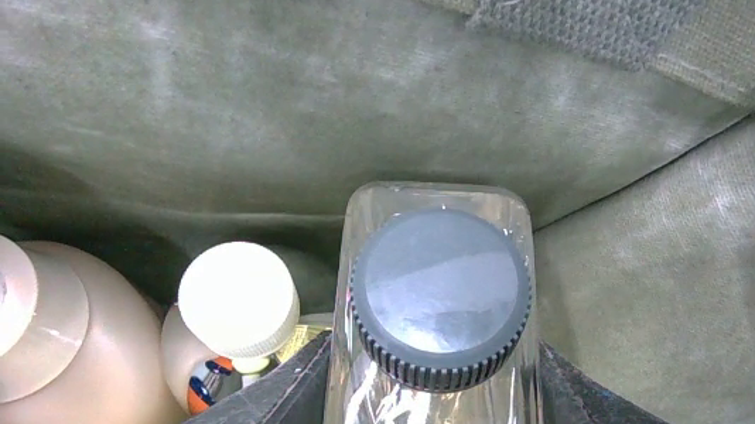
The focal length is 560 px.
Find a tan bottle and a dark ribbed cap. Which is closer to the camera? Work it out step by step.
Tan bottle: pixel (64, 363), depth ≈ 15.9 cm
Dark ribbed cap: pixel (440, 293), depth ≈ 10.2 cm
Comparison: 10.2 < 15.9
Closer: dark ribbed cap
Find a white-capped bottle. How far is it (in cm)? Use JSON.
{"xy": [236, 308], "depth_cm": 15.0}
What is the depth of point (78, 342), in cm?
16.3
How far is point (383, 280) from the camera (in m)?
0.103
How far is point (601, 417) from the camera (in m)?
0.092
